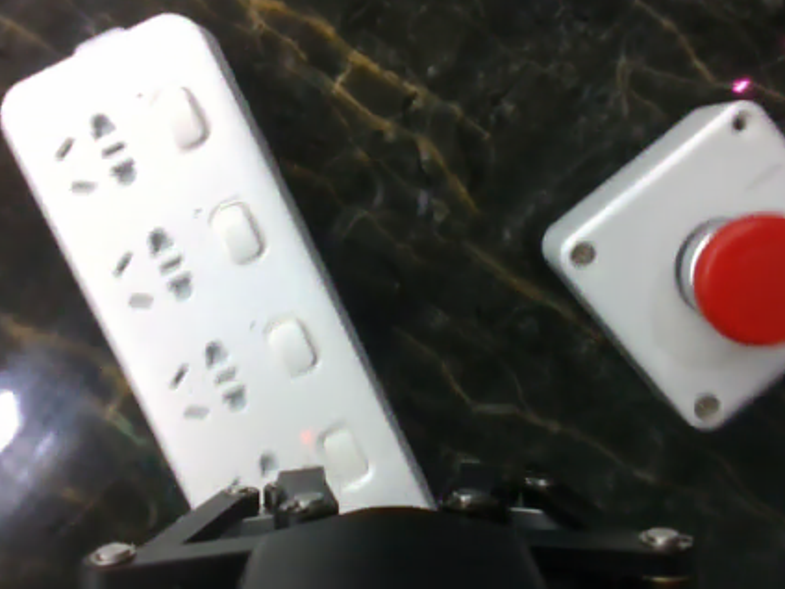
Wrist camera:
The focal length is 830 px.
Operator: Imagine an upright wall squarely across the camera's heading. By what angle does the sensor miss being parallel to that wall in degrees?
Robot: 82 degrees
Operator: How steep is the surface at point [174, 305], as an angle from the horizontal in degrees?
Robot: 1 degree
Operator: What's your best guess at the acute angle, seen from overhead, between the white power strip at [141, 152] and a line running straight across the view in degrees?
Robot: 65 degrees
